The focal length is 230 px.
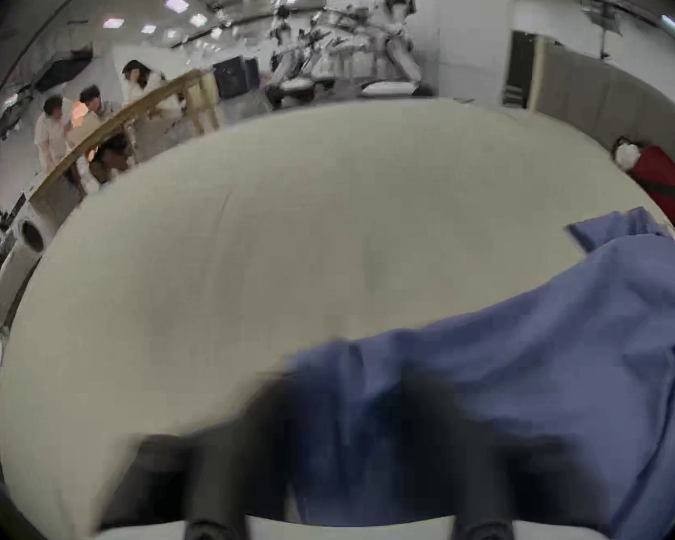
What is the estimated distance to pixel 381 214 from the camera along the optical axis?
0.645 feet

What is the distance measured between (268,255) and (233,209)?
96 millimetres

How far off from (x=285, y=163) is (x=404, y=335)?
0.280 metres

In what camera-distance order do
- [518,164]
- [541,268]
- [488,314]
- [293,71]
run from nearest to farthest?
[488,314], [541,268], [518,164], [293,71]

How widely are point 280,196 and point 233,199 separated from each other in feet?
0.207

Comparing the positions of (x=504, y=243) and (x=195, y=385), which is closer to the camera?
(x=195, y=385)

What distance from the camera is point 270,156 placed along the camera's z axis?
1.061ft

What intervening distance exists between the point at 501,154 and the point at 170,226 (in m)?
0.486

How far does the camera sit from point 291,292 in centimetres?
15.4

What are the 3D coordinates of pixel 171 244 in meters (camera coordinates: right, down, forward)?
(-0.182, -0.026, 0.211)

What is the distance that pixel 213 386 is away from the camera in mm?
116

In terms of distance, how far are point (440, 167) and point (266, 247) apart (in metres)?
0.223

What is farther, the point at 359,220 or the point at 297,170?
the point at 297,170

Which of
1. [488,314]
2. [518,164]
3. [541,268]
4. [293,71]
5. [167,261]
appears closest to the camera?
[488,314]

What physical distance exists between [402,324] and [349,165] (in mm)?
213

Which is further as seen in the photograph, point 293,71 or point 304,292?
point 293,71

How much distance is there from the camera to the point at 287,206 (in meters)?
0.222

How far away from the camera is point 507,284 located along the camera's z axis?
0.446 ft

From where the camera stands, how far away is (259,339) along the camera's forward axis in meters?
0.134

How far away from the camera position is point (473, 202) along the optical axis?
198 millimetres

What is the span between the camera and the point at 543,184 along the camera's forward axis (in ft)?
0.716

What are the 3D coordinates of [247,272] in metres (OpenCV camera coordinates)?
(-0.069, 0.002, 0.170)

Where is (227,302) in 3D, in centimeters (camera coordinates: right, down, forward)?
(-7.9, 2.4, 15.4)
